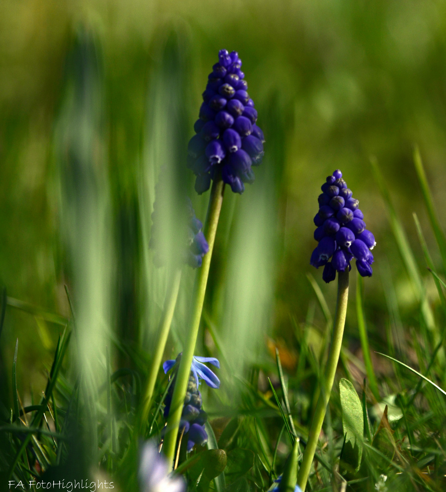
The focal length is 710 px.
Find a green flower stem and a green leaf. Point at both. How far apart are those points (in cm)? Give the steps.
Green flower stem: pixel (194, 324), depth ~ 19.1 cm
Green leaf: pixel (352, 425), depth ~ 20.4 cm
Offset across the image ~ 5.4 cm
Depth offset = 20.4 - 19.1 = 1.3 cm
Total distance = sqrt(offset across the image**2 + depth offset**2) = sqrt(5.4**2 + 1.3**2) = 5.6 cm
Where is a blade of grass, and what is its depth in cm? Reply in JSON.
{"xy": [46, 397], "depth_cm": 20.6}
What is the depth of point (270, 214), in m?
0.253
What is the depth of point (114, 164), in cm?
27.7
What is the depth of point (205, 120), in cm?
20.7
